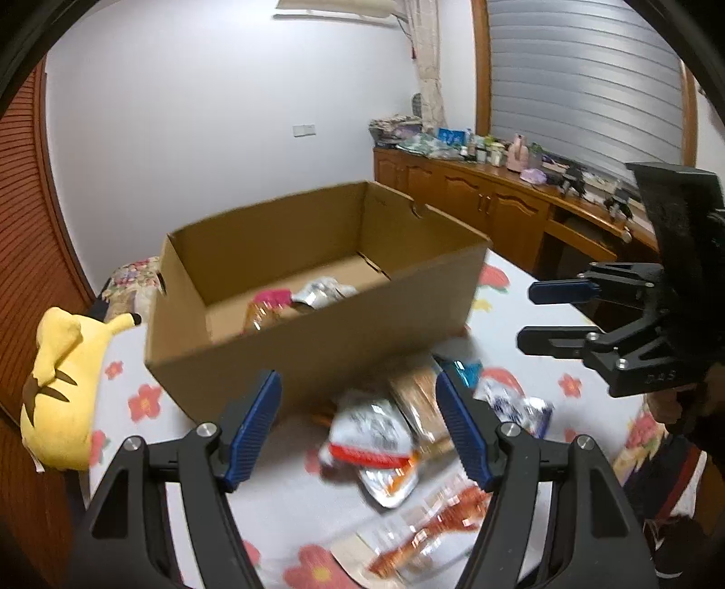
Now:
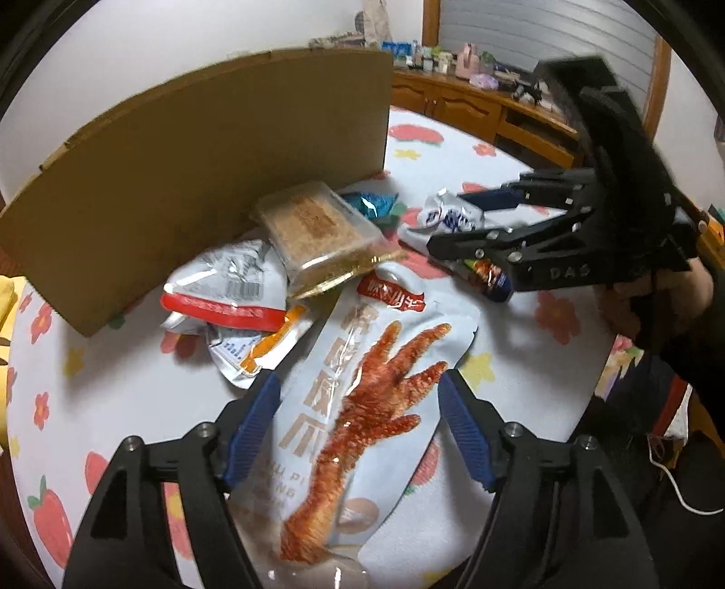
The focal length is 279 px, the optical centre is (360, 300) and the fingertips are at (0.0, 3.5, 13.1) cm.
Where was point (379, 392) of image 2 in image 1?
[465, 507]
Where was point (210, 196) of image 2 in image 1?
[349, 362]
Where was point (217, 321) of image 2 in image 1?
[368, 464]
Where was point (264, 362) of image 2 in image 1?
[405, 492]
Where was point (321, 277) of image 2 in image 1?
[439, 443]
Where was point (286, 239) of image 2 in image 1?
[415, 412]
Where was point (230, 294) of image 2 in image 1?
[376, 447]
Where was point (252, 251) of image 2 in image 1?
[385, 412]
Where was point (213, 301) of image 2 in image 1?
[365, 452]
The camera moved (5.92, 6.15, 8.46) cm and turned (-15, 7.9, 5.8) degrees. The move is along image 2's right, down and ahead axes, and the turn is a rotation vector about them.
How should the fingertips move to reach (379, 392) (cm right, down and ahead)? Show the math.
Match in image 1: (465, 507)
Lens distortion: too large to triangulate
Depth by eye ~ 12.2 cm
Right of the camera ~ 0.9 cm
Down from the camera ~ 4.2 cm
Offset = (right, down, depth) - fingertips = (0.9, 4.2, 12.2) - (0.0, 3.5, 13.1) = (0.9, 0.7, -0.9) cm
Is that point where the fingertips would close? yes
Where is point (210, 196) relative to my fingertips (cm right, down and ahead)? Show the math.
Match in image 1: (349, 362)
Lens distortion: too large to triangulate
Depth by eye ~ 15.2 cm
Right of the camera ~ -9.7 cm
Down from the camera ~ -6.7 cm
Offset = (right, down, depth) - fingertips = (-9.7, -6.7, 15.2) - (0.0, 3.5, 13.1) = (-9.7, -10.2, 2.1) cm
Is that point where the fingertips would close? no
